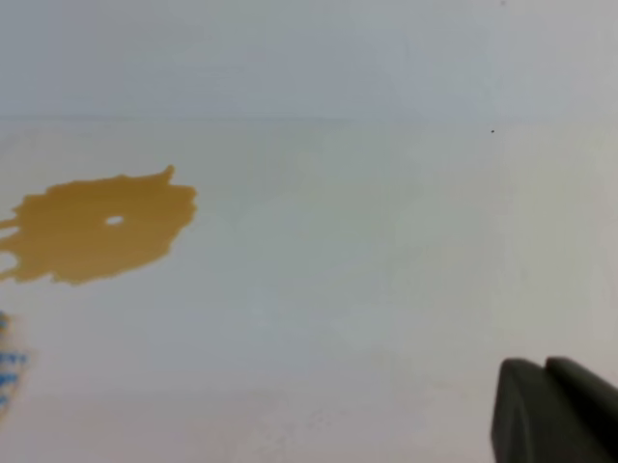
* **point (361, 98) depth (from camera):** 50.0 cm
* **lens-to-point (195, 272) distance:** 39.4 cm
* **Euclidean point (361, 98)–point (48, 131):** 26.3 cm
* **point (228, 63) z distance from camera:** 47.5 cm
